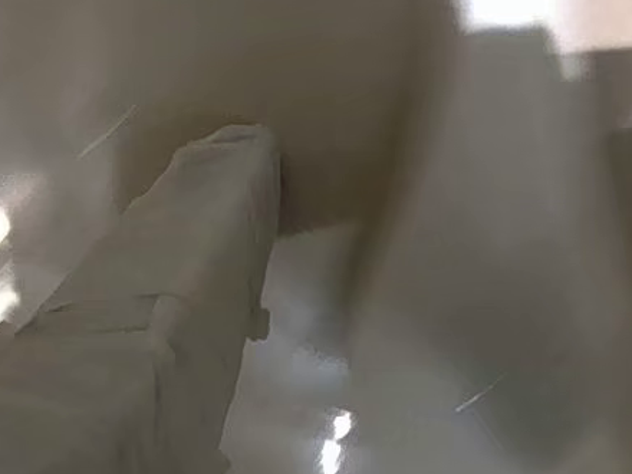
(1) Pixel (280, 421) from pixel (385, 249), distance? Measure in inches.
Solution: It comes to 1.4 in.
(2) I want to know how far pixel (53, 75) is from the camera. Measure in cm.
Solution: I'd say 13.4 cm.
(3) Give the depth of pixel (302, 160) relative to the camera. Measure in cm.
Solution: Approximately 14.1 cm.
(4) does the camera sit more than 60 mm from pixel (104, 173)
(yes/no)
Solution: yes
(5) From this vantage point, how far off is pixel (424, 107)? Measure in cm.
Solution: That's 13.7 cm.
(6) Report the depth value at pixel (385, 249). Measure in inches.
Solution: I'd estimate 5.7 in.
